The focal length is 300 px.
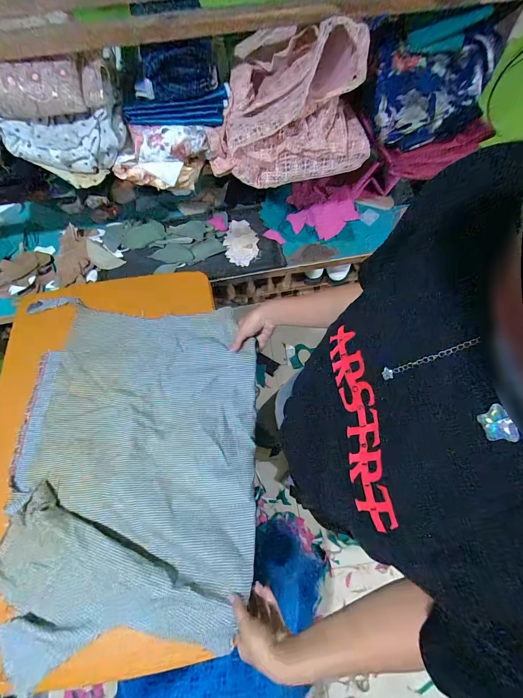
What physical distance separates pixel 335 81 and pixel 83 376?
0.750m

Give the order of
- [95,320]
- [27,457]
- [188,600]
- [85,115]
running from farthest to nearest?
1. [95,320]
2. [27,457]
3. [85,115]
4. [188,600]

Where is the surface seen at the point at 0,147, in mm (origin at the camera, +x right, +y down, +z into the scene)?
(-474, -366, 550)

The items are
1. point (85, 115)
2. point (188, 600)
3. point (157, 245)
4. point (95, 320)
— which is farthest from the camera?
point (157, 245)

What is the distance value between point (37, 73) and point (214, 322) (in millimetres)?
480

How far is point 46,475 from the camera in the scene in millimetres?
572

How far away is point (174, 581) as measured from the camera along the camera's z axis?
0.479 metres

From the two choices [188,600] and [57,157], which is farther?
[57,157]

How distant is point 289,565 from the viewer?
1102 millimetres

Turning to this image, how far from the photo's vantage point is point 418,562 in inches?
9.22

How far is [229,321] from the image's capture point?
619 mm

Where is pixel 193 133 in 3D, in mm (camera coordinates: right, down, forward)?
(-133, -421, 590)

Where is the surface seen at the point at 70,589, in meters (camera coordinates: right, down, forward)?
(-0.313, 0.393, 0.495)

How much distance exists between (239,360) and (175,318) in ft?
0.599

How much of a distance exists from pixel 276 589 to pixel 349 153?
1.319 m

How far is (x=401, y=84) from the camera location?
589 mm

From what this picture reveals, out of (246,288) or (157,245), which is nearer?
(157,245)

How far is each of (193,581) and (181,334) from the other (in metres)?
0.441

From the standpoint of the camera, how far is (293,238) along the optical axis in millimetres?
898

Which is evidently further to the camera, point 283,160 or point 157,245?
point 157,245

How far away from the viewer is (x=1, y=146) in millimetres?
549

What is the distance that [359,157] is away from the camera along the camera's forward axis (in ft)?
2.080

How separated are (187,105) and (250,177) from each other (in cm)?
16.7
